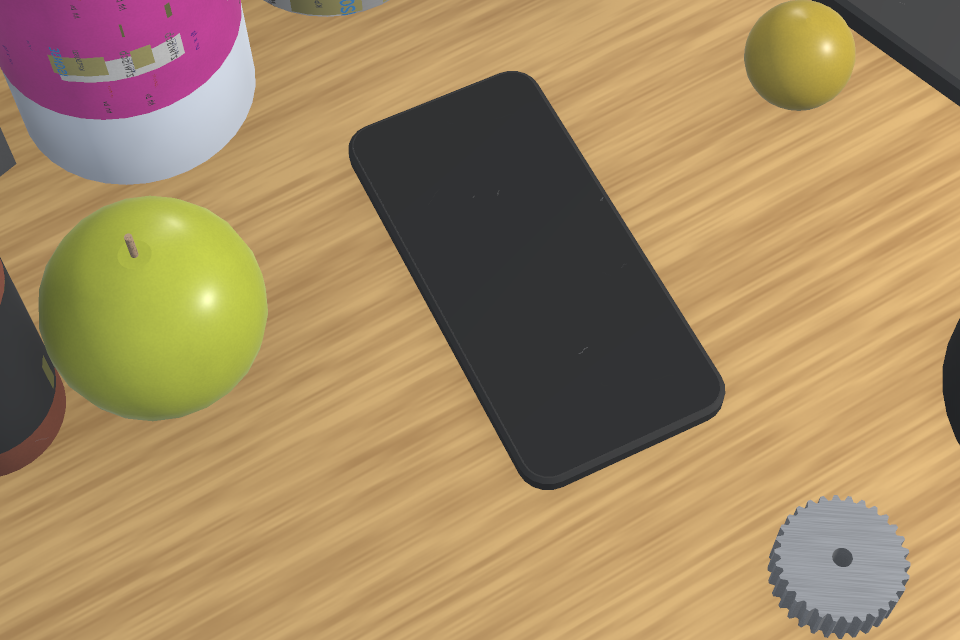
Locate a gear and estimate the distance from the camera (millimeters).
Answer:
(838, 566), 514 millimeters

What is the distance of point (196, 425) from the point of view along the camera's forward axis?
556mm

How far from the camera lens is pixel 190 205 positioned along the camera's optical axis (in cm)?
53.2

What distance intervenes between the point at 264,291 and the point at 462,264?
7.4 cm

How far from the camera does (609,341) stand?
1.841 ft

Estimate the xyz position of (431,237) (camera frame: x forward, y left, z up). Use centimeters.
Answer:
(58.2, 1.7, 2.9)

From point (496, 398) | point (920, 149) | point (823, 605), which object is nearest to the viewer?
point (823, 605)

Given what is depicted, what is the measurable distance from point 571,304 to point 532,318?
0.047ft

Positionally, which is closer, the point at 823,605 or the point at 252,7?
the point at 823,605

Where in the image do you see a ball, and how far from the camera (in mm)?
(799, 55), 585 mm

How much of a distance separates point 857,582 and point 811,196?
0.500 ft

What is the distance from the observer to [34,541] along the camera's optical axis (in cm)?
53.7

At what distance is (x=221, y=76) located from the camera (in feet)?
1.913

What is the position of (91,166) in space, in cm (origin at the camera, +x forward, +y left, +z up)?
(59.6, 13.9, 5.5)

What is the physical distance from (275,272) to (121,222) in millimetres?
79

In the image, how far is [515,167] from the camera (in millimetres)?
596

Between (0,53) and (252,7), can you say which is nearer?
(0,53)

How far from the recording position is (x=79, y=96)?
558 mm

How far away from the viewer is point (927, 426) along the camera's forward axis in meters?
0.554
